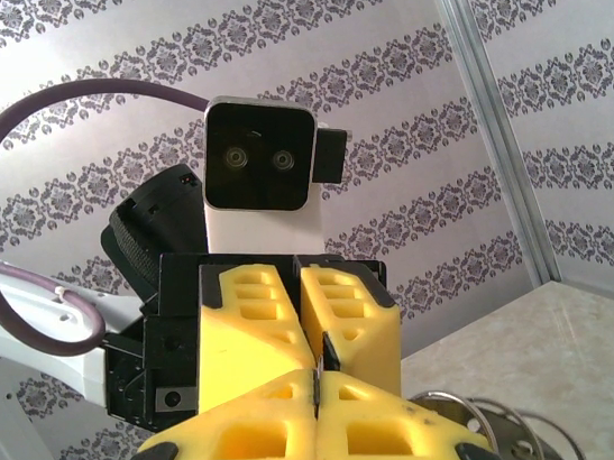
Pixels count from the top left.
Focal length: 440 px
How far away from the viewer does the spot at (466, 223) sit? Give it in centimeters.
81.2 centimeters.
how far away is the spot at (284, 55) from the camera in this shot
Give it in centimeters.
Around 72.4 centimeters.
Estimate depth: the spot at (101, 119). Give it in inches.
Estimated at 27.2 inches.
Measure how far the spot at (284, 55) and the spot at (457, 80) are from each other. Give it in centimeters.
My estimate is 31.0 centimeters.
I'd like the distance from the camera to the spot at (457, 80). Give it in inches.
Maybe 30.6 inches.
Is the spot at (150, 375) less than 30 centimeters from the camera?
Yes
